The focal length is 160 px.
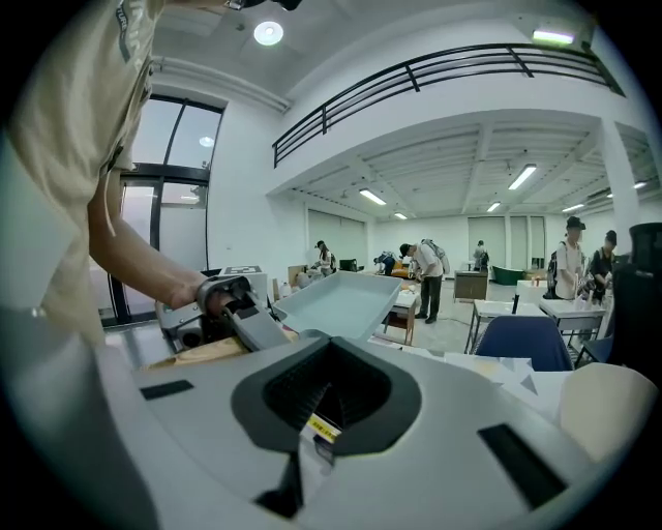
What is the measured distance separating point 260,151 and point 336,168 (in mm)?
1873

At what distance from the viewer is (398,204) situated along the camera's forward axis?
4.598 m

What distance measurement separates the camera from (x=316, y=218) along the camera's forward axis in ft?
14.376

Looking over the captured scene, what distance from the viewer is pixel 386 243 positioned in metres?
5.965

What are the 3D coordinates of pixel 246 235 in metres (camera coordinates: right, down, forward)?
(-1.706, -0.551, 2.931)

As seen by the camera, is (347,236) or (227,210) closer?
(227,210)

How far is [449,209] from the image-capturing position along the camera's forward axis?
183.60 inches

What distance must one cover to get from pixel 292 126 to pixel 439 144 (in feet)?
9.918

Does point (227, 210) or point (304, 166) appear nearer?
point (304, 166)

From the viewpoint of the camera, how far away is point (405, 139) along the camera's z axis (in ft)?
5.687

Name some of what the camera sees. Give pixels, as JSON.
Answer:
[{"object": "pan", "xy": [341, 301]}]

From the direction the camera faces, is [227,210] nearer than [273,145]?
Yes

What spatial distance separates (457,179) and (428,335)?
3.306m

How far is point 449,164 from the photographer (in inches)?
85.00

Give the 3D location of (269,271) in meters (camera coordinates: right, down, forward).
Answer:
(-1.356, 0.204, 3.325)

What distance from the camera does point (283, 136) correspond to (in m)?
2.775

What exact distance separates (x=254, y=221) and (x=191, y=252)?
1390 mm

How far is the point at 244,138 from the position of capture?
8.563ft
